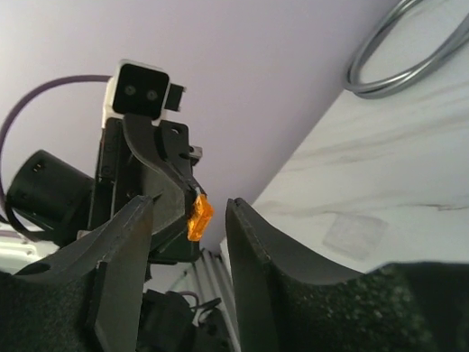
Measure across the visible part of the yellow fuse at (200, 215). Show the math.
True size ≈ 2.0 cm
Edge pixels: (192, 241), (207, 198)
Size in pixels = √((207 - 192)² + (241 - 198)²) = 46 px
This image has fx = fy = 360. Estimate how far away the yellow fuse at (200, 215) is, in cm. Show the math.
Distance from the camera = focal length × true size / size in pixels = 360 × 2.0 / 46 = 15.7 cm
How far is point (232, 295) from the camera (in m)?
0.61
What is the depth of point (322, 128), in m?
0.71
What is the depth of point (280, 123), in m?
0.75
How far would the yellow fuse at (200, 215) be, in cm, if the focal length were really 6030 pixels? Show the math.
Distance from the camera = focal length × true size / size in pixels = 6030 × 2.0 / 46 = 262.2 cm
